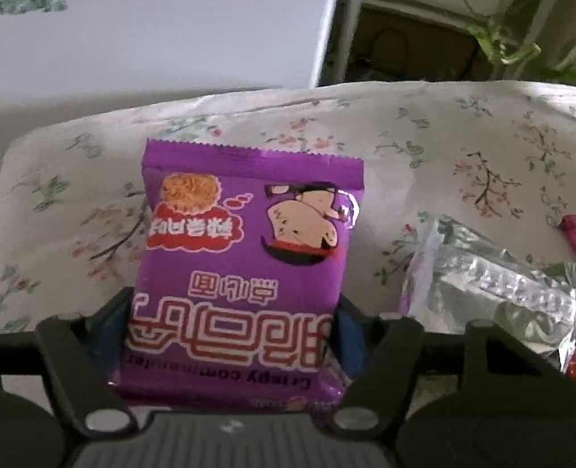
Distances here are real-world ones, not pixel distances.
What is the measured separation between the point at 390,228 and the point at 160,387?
0.133 meters

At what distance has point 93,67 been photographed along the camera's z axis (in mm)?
237

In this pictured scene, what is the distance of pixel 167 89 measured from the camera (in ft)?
0.823

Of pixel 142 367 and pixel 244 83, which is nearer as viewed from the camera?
pixel 142 367

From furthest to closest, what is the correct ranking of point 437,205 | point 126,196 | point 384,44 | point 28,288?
1. point 384,44
2. point 437,205
3. point 126,196
4. point 28,288

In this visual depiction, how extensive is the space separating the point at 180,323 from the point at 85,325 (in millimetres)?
30

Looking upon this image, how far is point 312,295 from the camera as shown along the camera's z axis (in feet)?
0.431

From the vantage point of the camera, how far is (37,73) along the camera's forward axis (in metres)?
0.239

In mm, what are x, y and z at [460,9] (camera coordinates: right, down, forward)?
(235, -282, 461)

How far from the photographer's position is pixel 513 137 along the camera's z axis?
0.875 ft

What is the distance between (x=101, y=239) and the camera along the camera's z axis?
0.573ft

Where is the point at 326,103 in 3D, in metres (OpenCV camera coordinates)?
(0.025, -0.080, 0.252)

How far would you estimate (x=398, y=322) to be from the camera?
0.342 ft

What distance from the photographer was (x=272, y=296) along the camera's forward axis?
5.10 inches

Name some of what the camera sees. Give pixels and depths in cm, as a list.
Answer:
- purple packet (245, 264): 13.4 cm

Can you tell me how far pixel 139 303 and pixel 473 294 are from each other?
4.73 inches

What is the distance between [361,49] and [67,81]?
56.4cm

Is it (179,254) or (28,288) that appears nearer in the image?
(179,254)
